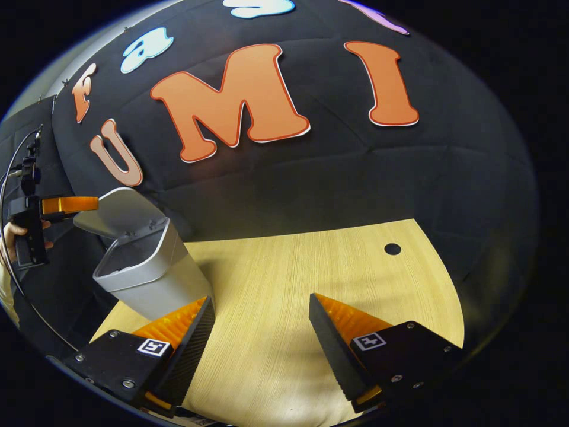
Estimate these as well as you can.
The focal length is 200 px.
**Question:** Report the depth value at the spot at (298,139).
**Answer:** ~491 mm

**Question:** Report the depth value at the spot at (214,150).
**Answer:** ~504 mm

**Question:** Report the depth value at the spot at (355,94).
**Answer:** ~393 mm

